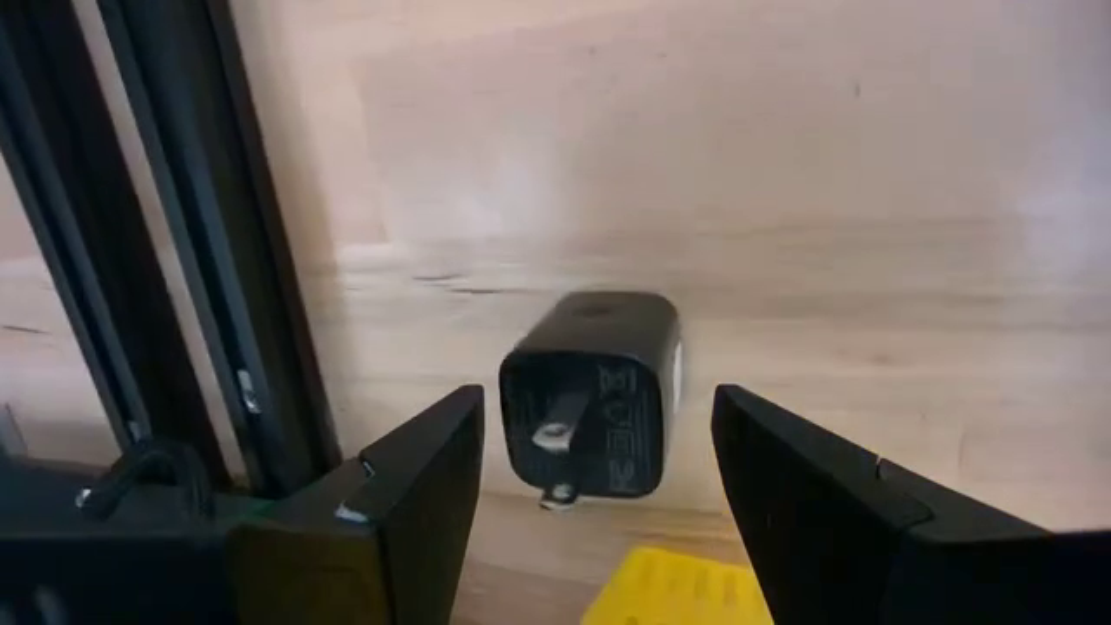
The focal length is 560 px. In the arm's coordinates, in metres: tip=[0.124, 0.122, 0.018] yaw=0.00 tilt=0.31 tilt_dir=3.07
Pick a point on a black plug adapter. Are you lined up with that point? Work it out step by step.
Black plug adapter: at (587, 375)
Going straight down, the gripper lands at: (611, 415)
Error right in the image ≈ -0.004 m
Error up in the image ≈ 0.009 m
Image right, in the arm's axes = (cos(yaw), sin(yaw)) = (cos(0.00), sin(0.00)) = (1.000, 0.000)
Image up, in the arm's axes = (-sin(yaw), cos(yaw)) = (0.000, 1.000)
Move = error right · image right + error up · image up = -0.004 · (1.000, 0.000) + 0.009 · (0.000, 1.000) = (-0.004, 0.009) m
New position = tip + move = (0.124, 0.122) + (-0.004, 0.009) = (0.120, 0.131) m
Distance to move = √((-0.004)² + 0.009²) = 0.010 m
Lined up (within 0.02 m)? 0.010 < 0.02, so yes
